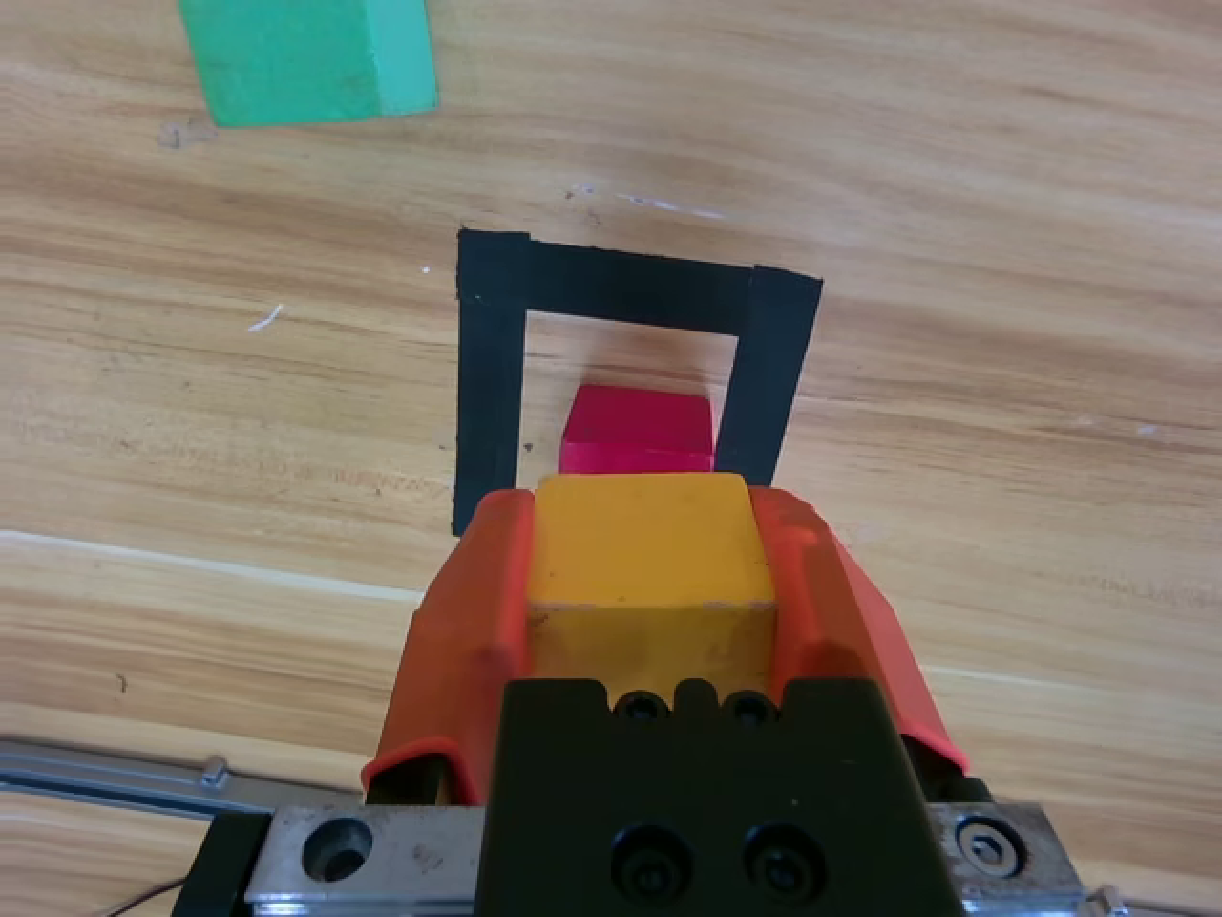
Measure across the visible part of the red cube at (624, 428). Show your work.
Real span ≈ 4.0 cm
Endpoints: (566, 428), (713, 428)
Span in the image = 713 - 566 = 147 px
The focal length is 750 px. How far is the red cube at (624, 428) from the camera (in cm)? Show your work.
Depth = focal length * real span / span in the image = 750 * 4.0 / 147 = 20.4 cm
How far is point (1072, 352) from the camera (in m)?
0.211
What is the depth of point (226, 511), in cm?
26.1
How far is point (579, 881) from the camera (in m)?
0.063
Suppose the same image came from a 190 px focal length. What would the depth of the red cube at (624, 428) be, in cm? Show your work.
Depth = focal length * real span / span in the image = 190 * 4.0 / 147 = 5.2 cm
